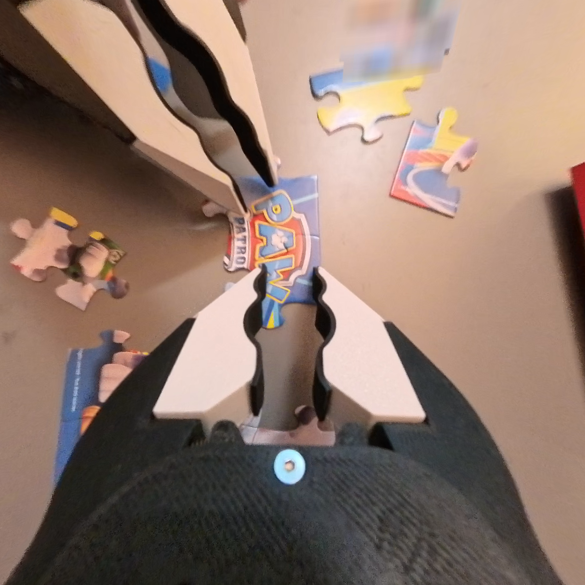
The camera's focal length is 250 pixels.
Question: Find out if the spot at pixel (263, 64) is farther than 3.7 inches from the camera
Answer yes or no.
Answer: Yes

Question: What depth would a depth sensor at the camera report for the spot at pixel (239, 68)? Measure in inches.
Answer: Its depth is about 4.6 inches.

Question: is the spot at pixel (16, 440) closer than 10 inches to the camera
Answer yes or no.
Answer: Yes

Question: Determine whether the spot at pixel (247, 354) or the spot at pixel (477, 8) is closer to the camera.
Answer: It's the spot at pixel (247, 354).

Question: What's the camera depth reading for the spot at pixel (285, 55)? Measure in inches.
Answer: The camera is 6.9 inches from the spot at pixel (285, 55).

